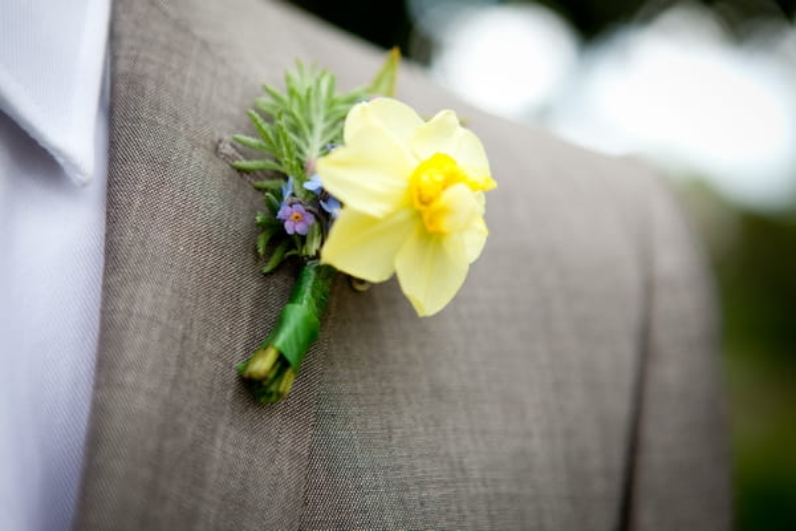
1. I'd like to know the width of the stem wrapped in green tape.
0.4 inches
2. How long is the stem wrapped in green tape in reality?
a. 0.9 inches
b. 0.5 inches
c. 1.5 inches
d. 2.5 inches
c
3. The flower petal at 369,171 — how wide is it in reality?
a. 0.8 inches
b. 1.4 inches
a
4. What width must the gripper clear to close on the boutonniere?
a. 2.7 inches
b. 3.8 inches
a
